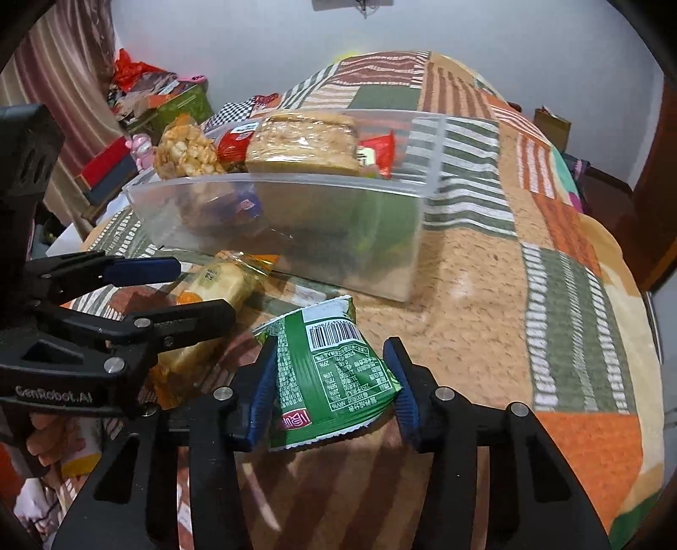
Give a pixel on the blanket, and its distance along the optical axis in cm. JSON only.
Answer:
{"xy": [508, 262], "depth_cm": 14.7}

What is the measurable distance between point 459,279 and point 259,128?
14.4cm

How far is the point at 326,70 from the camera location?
0.457 metres

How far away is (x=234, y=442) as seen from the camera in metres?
0.062

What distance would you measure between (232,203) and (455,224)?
0.500ft

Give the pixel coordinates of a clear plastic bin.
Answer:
[296, 181]

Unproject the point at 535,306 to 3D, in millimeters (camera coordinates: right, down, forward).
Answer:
(127, 16, 125)

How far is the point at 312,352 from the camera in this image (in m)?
0.103

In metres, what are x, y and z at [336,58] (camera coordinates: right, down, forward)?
(0.029, -1.221, 1.051)

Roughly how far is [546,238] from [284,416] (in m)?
0.216

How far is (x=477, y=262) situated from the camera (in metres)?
0.151

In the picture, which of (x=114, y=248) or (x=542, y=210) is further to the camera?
(x=114, y=248)

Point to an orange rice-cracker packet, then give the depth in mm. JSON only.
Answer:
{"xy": [216, 279], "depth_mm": 138}

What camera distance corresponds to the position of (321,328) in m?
0.110

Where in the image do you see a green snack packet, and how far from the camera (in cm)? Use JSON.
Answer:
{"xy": [334, 372], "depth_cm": 9.6}

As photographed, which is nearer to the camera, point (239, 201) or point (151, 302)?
point (239, 201)

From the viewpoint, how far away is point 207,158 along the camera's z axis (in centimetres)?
16.2

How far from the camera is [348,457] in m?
0.094

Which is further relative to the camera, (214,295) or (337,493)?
(214,295)

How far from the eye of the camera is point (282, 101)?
0.464 m

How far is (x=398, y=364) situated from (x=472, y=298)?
7.6 cm
